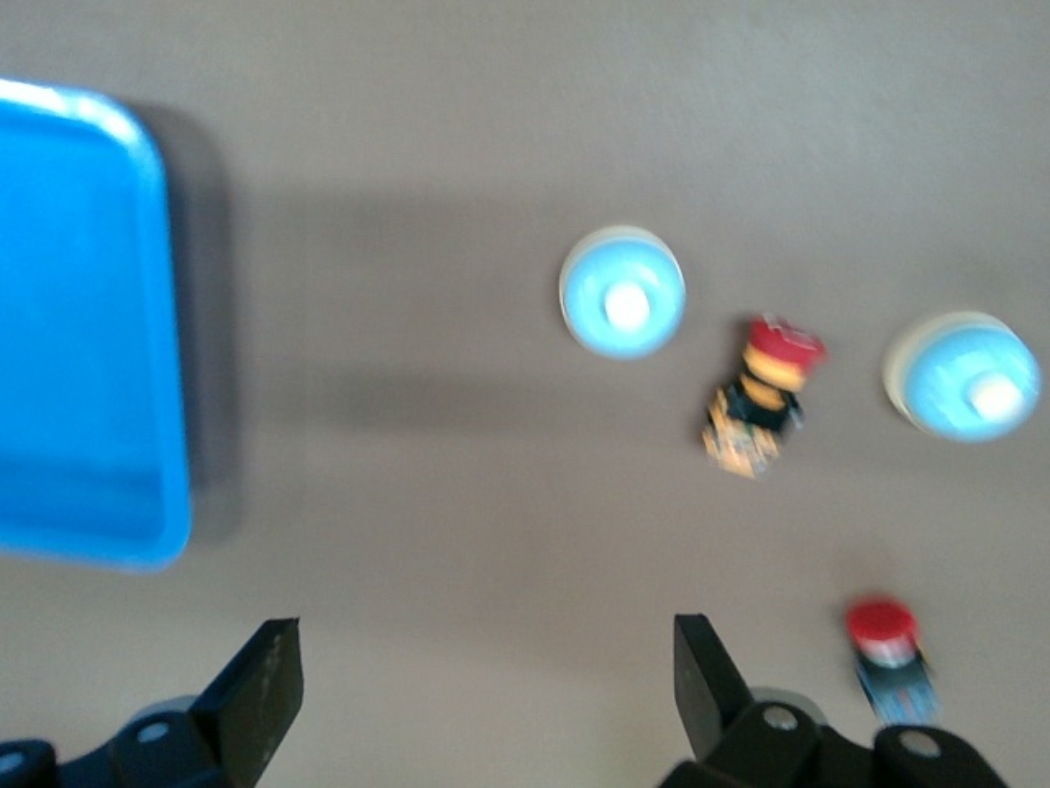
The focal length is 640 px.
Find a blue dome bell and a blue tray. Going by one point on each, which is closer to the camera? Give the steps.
Blue dome bell: at (624, 296), depth: about 29.5 cm
Blue tray: at (82, 327), depth: about 36.0 cm
Compare the depths: 29.5 < 36.0
Answer: blue dome bell
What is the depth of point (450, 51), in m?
0.30
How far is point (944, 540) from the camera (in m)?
0.38
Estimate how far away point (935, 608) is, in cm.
39.5
